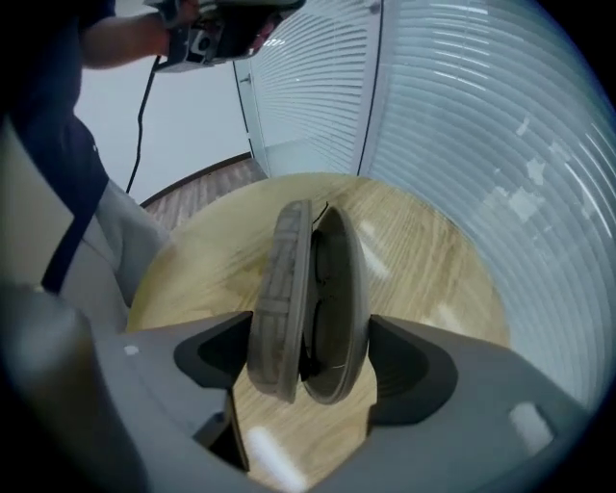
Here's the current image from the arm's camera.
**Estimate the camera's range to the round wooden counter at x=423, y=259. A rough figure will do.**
about 174 mm

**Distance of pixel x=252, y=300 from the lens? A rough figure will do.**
about 152 mm

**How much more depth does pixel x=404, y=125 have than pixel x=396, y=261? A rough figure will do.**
about 53 mm

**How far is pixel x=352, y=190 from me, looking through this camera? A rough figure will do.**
about 265 mm

